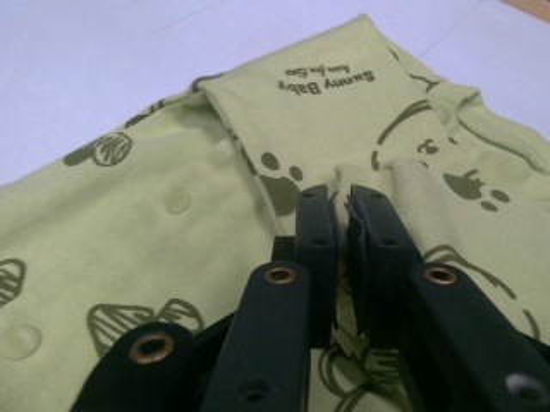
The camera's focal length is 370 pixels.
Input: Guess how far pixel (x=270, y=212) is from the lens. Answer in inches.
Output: 4.8 in
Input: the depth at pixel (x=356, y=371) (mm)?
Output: 103 mm
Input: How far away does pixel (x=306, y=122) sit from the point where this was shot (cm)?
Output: 16.1 cm
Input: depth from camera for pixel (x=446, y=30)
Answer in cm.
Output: 24.1 cm
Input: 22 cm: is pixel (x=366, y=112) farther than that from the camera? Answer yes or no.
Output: no
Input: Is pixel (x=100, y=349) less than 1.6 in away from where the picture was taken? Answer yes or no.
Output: no
